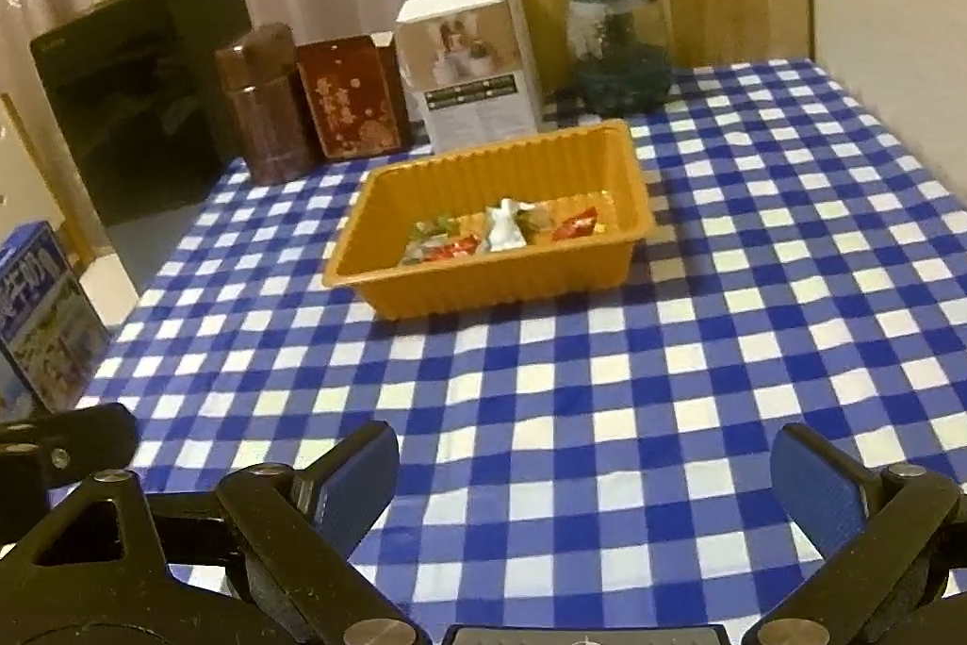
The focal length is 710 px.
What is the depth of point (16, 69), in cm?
157.3
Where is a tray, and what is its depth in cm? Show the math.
Pixel: (492, 287)
Endpoints: (333, 248), (651, 198)
Apparent span = √((651 − 333)² + (248 − 198)²) = 322 px
True span ≈ 28.0 cm
Distance = focal length × true span / apparent span = 710 × 28.0 / 322 = 61.7 cm
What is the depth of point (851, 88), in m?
0.850
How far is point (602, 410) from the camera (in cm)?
47.8
